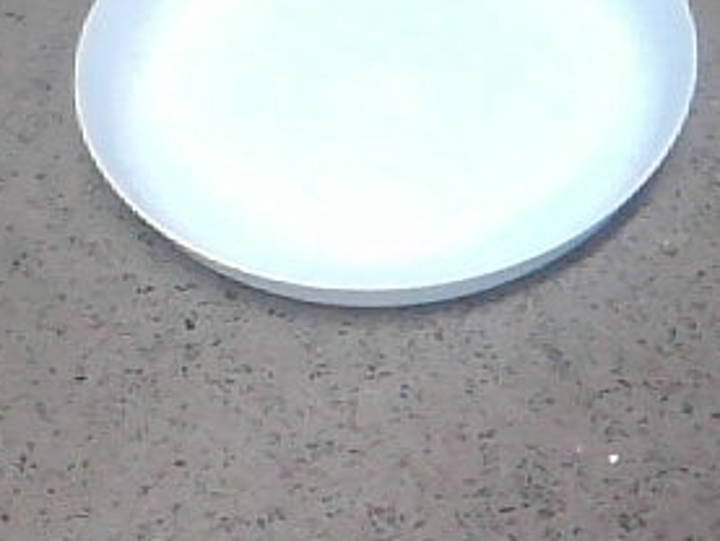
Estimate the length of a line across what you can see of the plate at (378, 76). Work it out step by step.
Real span ≈ 18.1 cm
Edges: (76, 78), (692, 78)
Span in the image = 692 − 76 = 616 px
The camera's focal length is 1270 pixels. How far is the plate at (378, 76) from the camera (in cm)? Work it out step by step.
Distance from the camera = focal length × real span ÷ span in the image = 1270 × 18.1 ÷ 616 = 37.3 cm
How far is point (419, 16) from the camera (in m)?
0.408
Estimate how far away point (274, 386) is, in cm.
33.9
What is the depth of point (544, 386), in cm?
33.4
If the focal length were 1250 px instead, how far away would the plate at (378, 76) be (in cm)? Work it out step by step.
Distance from the camera = focal length × real span ÷ span in the image = 1250 × 18.1 ÷ 616 = 36.7 cm
